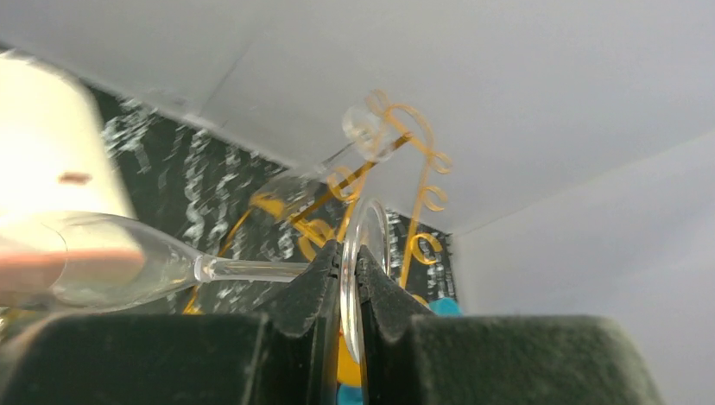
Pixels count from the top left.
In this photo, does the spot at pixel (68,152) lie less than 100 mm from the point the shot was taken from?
no
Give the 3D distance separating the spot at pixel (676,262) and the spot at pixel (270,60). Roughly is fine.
around 838 mm
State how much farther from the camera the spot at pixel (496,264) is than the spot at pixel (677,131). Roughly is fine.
around 242 mm
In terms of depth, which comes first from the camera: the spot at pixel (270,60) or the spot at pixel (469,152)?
the spot at pixel (270,60)
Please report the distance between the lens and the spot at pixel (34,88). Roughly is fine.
around 291 mm
